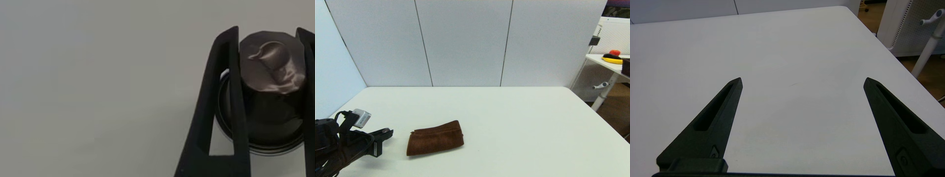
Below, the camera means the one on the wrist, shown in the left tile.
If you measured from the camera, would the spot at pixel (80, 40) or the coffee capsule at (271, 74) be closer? The coffee capsule at (271, 74).
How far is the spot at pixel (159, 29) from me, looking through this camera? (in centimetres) 17.0 centimetres.
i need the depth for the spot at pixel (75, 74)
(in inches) 6.8 inches.
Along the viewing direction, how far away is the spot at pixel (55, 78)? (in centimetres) 17.3 centimetres.
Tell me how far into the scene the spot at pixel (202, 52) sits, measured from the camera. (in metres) 0.162 metres.
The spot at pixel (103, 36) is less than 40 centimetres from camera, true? Yes.
